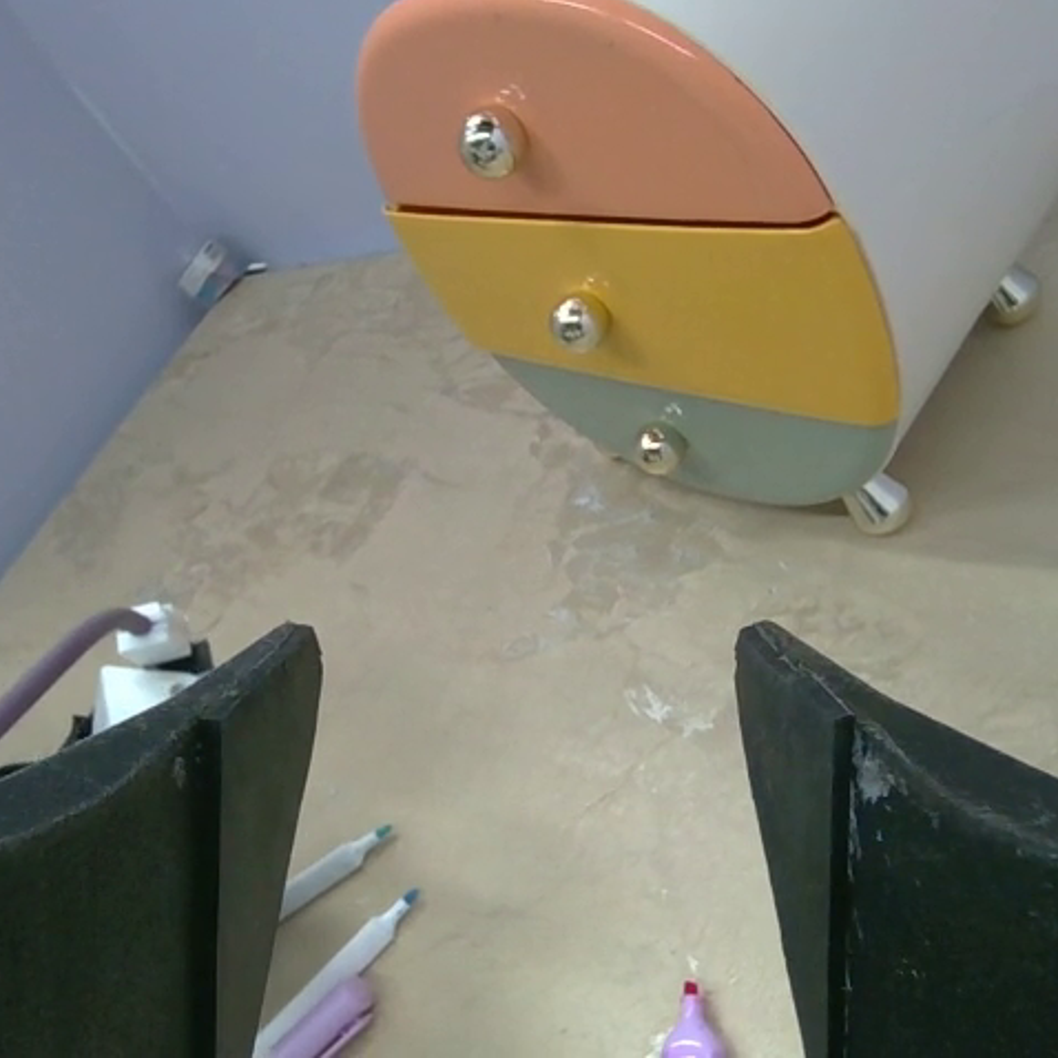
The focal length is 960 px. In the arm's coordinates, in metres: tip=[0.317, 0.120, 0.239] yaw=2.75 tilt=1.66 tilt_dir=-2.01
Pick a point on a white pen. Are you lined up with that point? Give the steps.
White pen: pixel (339, 864)
Where the gripper would land if lowered straight down: (881, 1045)
Error right in the image ≈ -0.216 m
Error up in the image ≈ 0.106 m
Image right, in the arm's axes = (cos(yaw), sin(yaw)) = (cos(2.75), sin(2.75)) = (-0.924, 0.382)
Image up, in the arm's axes = (-sin(yaw), cos(yaw)) = (-0.382, -0.924)
Move = error right × image right + error up × image up = -0.216 × (-0.924, 0.382) + 0.106 × (-0.382, -0.924) = (0.159, -0.180) m
Target = tip + move = (0.317, 0.120) + (0.159, -0.180) = (0.476, -0.060) m
Distance to move = √(0.159² + (-0.180)²) = 0.240 m
Lined up (within 0.02 m)? 0.240 ≥ 0.02, so no
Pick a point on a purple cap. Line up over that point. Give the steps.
Purple cap: pixel (344, 1003)
Where the gripper would land if lowered straight down: (881, 1045)
Error right in the image ≈ -0.194 m
Error up in the image ≈ 0.039 m
Image right, in the arm's axes = (cos(yaw), sin(yaw)) = (cos(2.75), sin(2.75)) = (-0.924, 0.382)
Image up, in the arm's axes = (-sin(yaw), cos(yaw)) = (-0.382, -0.924)
Move = error right × image right + error up × image up = -0.194 × (-0.924, 0.382) + 0.039 × (-0.382, -0.924) = (0.164, -0.110) m
Target = tip + move = (0.317, 0.120) + (0.164, -0.110) = (0.481, 0.010) m
Distance to move = √(0.164² + (-0.110)²) = 0.197 m
Lined up already (within 0.02 m)? 0.197 ≥ 0.02, so no
